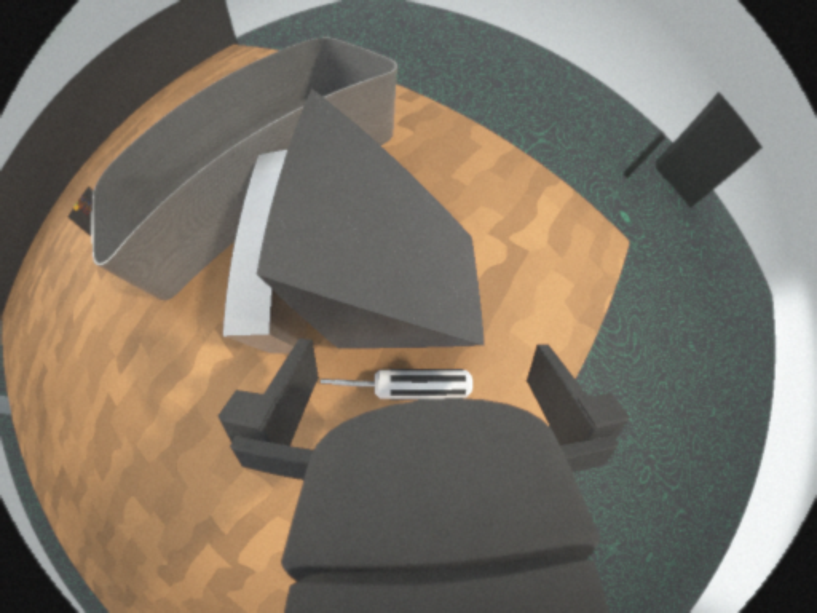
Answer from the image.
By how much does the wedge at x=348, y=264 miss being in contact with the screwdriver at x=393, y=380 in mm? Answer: 15 millimeters
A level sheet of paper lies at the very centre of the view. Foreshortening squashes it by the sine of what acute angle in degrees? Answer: 73°
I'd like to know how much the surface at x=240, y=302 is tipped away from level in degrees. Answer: 0°
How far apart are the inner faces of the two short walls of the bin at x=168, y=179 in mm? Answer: 301 millimeters
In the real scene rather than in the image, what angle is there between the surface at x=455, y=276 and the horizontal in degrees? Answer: 51°
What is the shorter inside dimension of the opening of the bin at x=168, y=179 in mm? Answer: 149 millimeters
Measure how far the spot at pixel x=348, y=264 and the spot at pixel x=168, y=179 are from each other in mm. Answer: 316 millimeters
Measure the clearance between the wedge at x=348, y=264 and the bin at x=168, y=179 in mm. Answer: 67 millimeters
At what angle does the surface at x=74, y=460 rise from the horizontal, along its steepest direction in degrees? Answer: 0°
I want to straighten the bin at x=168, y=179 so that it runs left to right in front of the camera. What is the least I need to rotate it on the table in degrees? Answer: 42°
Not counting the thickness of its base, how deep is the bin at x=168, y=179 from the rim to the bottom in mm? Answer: 82 millimeters
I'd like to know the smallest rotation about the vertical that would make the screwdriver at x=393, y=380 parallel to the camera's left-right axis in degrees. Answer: 0°
